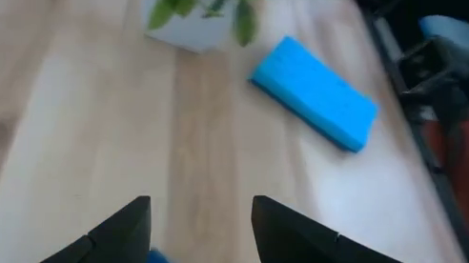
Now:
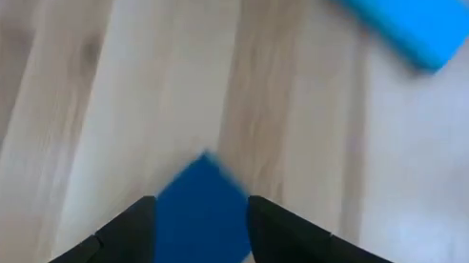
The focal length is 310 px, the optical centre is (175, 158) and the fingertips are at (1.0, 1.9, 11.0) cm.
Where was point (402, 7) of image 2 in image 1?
[317, 98]
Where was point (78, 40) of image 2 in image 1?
out of view
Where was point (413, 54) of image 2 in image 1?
[335, 139]
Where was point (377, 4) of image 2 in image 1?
[298, 95]
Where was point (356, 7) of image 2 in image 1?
[277, 98]
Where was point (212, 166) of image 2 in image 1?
[162, 261]
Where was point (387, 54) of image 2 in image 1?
[314, 139]
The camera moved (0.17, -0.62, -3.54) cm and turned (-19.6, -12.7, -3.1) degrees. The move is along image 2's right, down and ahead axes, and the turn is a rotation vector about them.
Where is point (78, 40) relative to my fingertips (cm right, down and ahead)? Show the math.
Match in image 1: out of view, so can't triangulate
Estimated depth ≈ 20.5 cm
Right of the camera = (x − centre x) × depth ÷ focal length = (78 − 175) × 20.5 ÷ 310 = -6.4 cm
Down from the camera = (y − centre y) × depth ÷ focal length = (40 − 158) × 20.5 ÷ 310 = -7.8 cm
Offset = (right, down, depth) − fingertips = (-6.4, -7.8, 20.5) − (1.0, 1.9, 11.0) = (-7.4, -9.7, 9.5) cm
Between the fingers? no
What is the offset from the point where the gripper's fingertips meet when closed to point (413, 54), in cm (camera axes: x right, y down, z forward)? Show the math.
Match in image 1: (335, 139)
Lens distortion: small
With the camera's turn undone = (335, 139) rotated by (19.6, 12.7, 3.1) degrees = (461, 26)
Disparity in x = 461 − 413 = 48 px
Pixels from centre = 461 − 175 = 286 px
Depth = (focal length × move right − pixels from centre × move ahead) ÷ disparity = (310 × 0.17 − 286 × (-3.54)) ÷ 48 = (52.7 − (-1012.44)) ÷ 48 = 1065.14 ÷ 48 = 22.2 cm
Right of the camera ≈ 17.3 cm
Down from the camera ≈ -7.5 cm
Offset = (right, down, depth) − fingertips = (17.3, -7.5, 22.2) − (1.0, 1.9, 11.0) = (16.3, -9.4, 11.2) cm
Between the fingers? no
